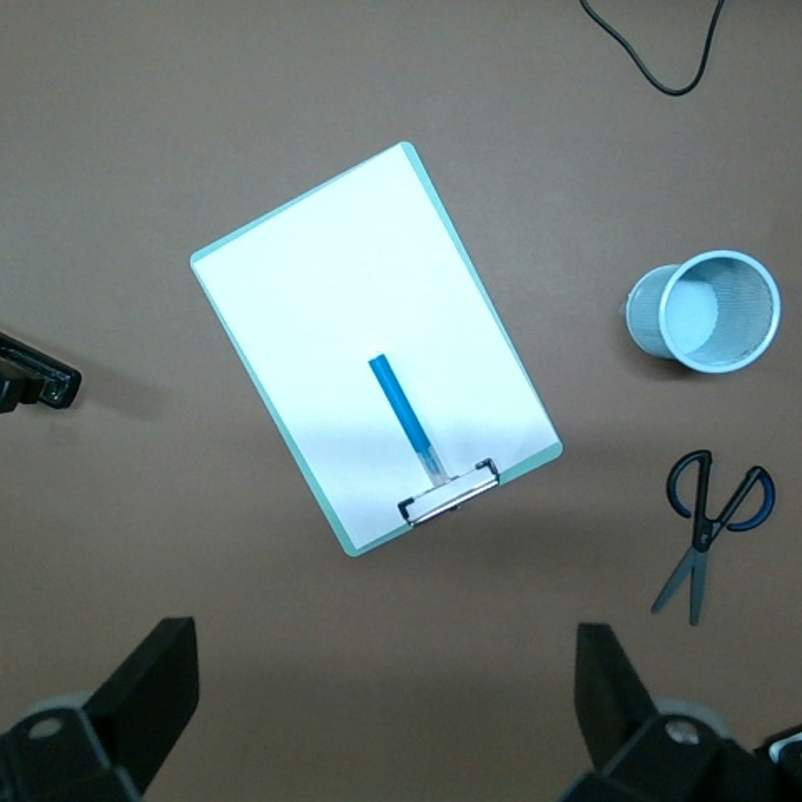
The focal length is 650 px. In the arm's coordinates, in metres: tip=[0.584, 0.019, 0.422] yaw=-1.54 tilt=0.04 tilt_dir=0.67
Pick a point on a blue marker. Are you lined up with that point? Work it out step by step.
Blue marker: pixel (418, 438)
Where the gripper would land: (431, 432)
Gap right in the image ≈ -0.010 m
Gap up in the image ≈ -0.004 m
Image right, in the arm's axes = (cos(yaw), sin(yaw)) = (cos(-1.54), sin(-1.54)) = (0.031, -1.000)
Image up, in the arm's axes = (-sin(yaw), cos(yaw)) = (1.000, 0.031)
Move = gap right × image right + gap up × image up = -0.010 × (0.031, -1.000) + (-0.004) × (1.000, 0.031) = (-0.004, 0.010) m
Target = tip + move = (0.584, 0.019) + (-0.004, 0.010) = (0.580, 0.029) m
Distance to move = √((-0.004)² + 0.010²) = 0.011 m
Lined up (within 0.02 m)? 0.011 < 0.02, so yes
